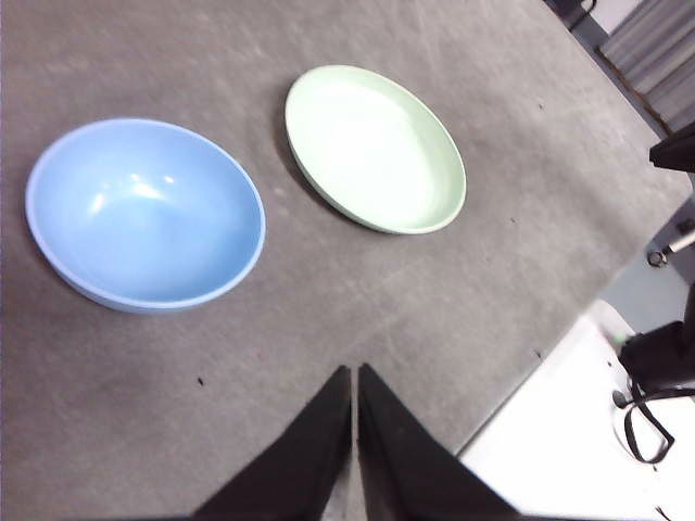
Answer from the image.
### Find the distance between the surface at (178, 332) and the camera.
33.2 cm

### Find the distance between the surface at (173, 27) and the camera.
45.7 cm

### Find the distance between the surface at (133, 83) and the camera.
40.8 cm

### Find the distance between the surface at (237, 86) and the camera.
46.1 cm

